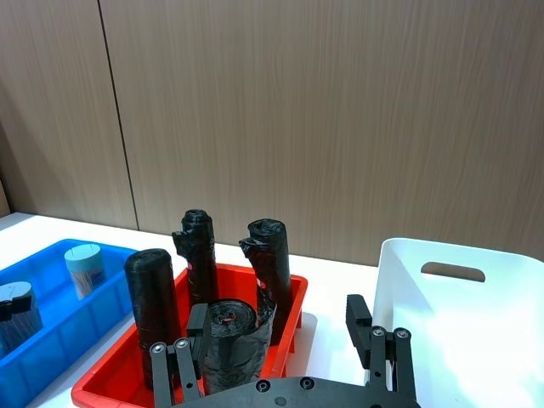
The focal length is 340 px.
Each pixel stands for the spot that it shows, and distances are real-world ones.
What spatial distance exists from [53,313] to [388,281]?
1.637ft

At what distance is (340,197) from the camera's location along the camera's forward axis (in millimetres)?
592

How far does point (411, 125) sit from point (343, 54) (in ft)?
0.49

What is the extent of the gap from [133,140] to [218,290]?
382mm

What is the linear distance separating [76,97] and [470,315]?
0.80 m

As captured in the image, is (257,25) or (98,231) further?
(98,231)

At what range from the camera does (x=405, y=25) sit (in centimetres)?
47.1

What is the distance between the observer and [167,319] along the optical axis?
344 mm

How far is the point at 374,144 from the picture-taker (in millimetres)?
543

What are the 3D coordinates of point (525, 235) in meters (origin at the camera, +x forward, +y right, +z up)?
(0.522, 0.402, -0.048)

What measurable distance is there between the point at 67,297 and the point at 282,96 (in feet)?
1.57

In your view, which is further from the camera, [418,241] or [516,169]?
[516,169]

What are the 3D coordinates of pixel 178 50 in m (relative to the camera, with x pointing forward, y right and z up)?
(0.583, -0.160, 0.270)

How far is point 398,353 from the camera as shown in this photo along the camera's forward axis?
12.8 cm

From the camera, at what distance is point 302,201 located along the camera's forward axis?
2.023 feet

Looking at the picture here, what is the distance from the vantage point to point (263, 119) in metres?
0.58

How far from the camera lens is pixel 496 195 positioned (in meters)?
0.51

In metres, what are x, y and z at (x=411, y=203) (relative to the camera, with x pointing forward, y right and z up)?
(0.558, 0.237, 0.001)

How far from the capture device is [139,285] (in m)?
0.32

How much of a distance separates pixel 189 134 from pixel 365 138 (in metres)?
0.32

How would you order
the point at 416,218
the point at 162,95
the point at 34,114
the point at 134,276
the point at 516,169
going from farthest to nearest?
the point at 34,114 → the point at 162,95 → the point at 416,218 → the point at 516,169 → the point at 134,276

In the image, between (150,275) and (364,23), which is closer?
(150,275)

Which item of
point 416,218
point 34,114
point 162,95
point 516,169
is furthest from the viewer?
point 34,114
